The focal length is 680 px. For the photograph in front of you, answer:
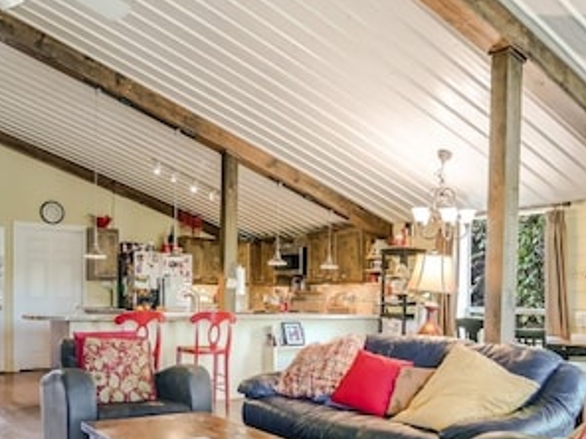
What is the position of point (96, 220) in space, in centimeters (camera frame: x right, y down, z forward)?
(-296, 5, 1043)

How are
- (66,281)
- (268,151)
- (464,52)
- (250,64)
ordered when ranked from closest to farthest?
1. (464,52)
2. (250,64)
3. (268,151)
4. (66,281)

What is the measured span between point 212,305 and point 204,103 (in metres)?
4.11

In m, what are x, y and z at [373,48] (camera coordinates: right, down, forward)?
(0.62, -1.29, 5.39)

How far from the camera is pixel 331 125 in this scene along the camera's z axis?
682 centimetres

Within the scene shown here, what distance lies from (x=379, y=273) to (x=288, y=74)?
3.83m

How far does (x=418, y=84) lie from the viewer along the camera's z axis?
5.66 meters

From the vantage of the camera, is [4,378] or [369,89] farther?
[4,378]

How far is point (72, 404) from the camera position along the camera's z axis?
3.82 m

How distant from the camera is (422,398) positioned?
3.58 metres

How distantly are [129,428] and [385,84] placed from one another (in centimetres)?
365

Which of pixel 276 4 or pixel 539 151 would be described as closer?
pixel 276 4

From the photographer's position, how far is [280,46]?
5699 millimetres

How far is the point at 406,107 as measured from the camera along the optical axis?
6.04m

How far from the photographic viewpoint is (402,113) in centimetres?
616

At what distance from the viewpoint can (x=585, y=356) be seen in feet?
21.1

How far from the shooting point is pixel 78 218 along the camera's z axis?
10.4m

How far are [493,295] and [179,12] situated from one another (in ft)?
10.8

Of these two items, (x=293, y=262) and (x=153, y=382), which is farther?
(x=293, y=262)

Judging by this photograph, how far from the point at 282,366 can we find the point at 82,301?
162 inches

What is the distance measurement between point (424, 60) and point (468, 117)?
821 millimetres

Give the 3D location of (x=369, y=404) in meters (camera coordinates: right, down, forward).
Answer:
(0.45, 1.08, 3.83)

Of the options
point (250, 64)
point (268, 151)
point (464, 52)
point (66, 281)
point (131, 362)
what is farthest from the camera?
point (66, 281)
